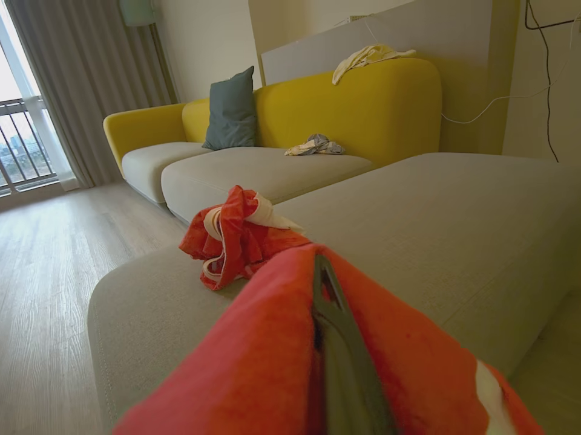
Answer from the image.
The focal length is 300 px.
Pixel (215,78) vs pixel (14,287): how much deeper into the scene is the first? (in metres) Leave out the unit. 1.27
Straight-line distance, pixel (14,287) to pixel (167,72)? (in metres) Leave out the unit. 2.86
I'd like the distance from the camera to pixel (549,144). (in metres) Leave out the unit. 1.06
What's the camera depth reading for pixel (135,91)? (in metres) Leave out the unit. 3.36
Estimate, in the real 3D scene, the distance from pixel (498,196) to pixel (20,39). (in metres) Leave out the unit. 3.88
